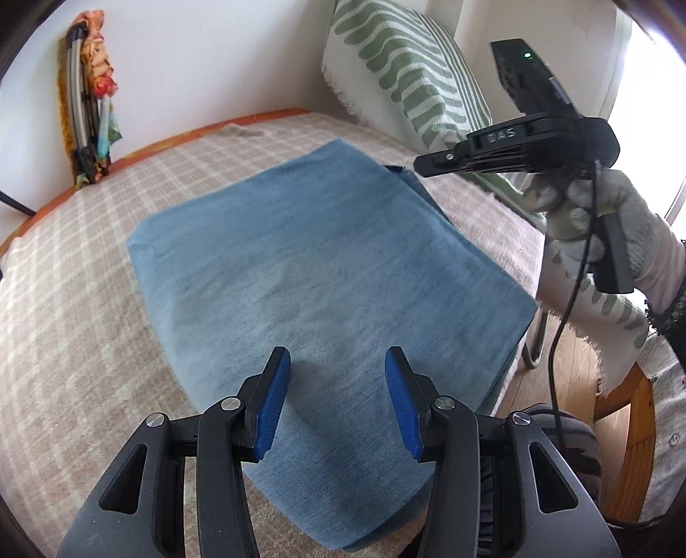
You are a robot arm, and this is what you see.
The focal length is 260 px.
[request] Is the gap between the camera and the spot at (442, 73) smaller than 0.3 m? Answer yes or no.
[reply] no
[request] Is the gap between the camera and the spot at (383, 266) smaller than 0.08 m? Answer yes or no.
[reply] no
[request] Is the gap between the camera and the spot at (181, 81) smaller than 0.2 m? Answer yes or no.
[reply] no
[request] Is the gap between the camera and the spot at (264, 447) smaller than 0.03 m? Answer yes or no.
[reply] no
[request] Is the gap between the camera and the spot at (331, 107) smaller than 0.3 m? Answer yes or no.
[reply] no
